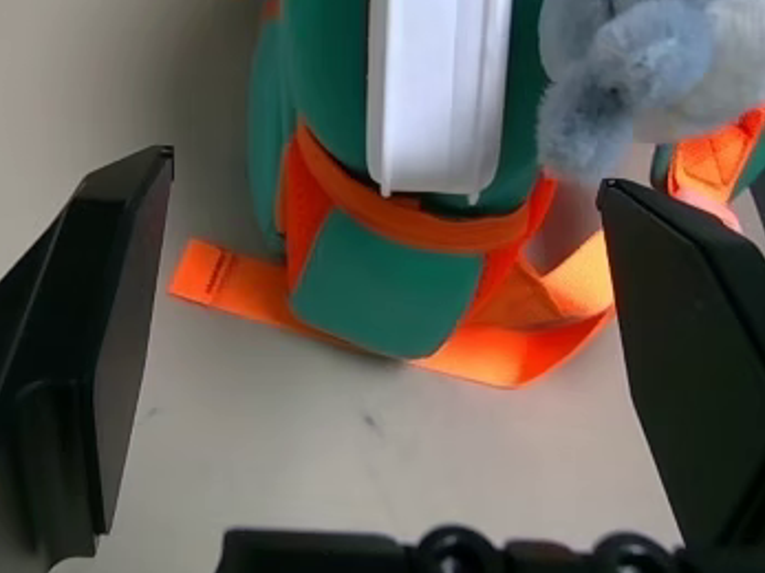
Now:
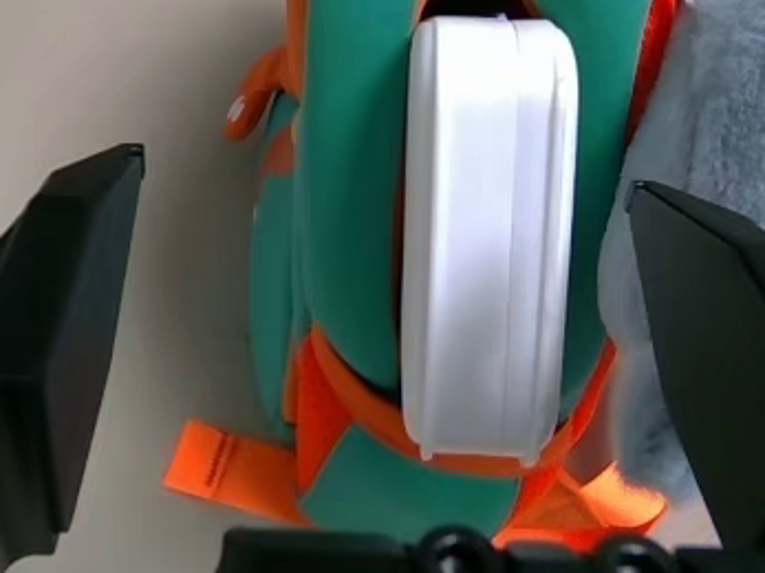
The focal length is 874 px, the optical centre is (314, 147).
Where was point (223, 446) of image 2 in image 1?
[222, 260]
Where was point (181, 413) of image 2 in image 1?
[184, 233]
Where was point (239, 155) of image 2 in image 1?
[241, 11]
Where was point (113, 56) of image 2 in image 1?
out of view
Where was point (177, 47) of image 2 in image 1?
out of view
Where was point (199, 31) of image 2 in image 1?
out of view
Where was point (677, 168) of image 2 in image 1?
out of view
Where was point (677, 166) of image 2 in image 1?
out of view
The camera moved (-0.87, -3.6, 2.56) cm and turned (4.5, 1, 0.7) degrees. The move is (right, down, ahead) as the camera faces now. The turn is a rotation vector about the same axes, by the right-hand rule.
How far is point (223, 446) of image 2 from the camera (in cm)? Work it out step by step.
Same point in image 1: (222, 260)
Lens distortion: small
Corrected for the turn = (222, 260) rotated by (-4.5, -1, -0.7) degrees = (207, 332)
Disparity in y = 332 - 446 = -114 px
Pixels from centre = 332 - 147 = 185 px
Depth = (focal length * move down - pixels from centre * move ahead) / disparity = (874 * (-3.6) - 185 * 2.56) / (-114) = (-3146.4 - 473.6) / (-114) = -3620 / (-114) = 31.8 cm
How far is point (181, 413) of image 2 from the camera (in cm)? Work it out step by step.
Same point in image 1: (184, 233)
Lens distortion: small
Corrected for the turn = (184, 233) rotated by (-4.5, -1, -0.7) degrees = (168, 305)
Disparity in y = 305 - 413 = -108 px
Pixels from centre = 305 - 147 = 158 px
Depth = (focal length * move down - pixels from centre * move ahead) / disparity = (874 * (-3.6) - 158 * 2.56) / (-108) = (-3146.4 - 404.48) / (-108) = -3550.88 / (-108) = 32.9 cm
